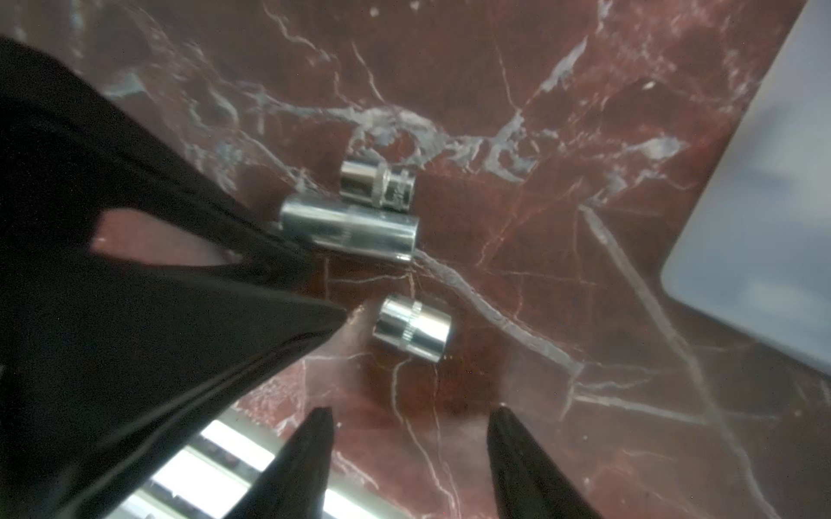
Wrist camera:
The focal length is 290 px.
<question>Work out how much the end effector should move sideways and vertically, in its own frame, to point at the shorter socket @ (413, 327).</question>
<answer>Right 0.1 in; up 0.8 in.</answer>
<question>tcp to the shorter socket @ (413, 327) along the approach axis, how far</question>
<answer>Approx. 0.7 in.</answer>
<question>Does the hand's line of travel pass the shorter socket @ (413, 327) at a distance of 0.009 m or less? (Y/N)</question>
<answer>N</answer>
